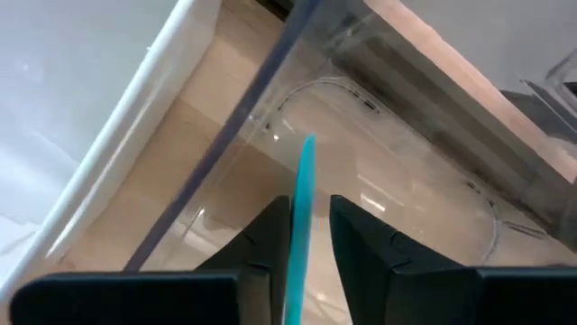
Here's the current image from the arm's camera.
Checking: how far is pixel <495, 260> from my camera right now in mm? ~165 mm.
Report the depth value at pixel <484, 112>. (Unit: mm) ~131 mm.
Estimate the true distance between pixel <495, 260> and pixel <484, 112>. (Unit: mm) ~90 mm.
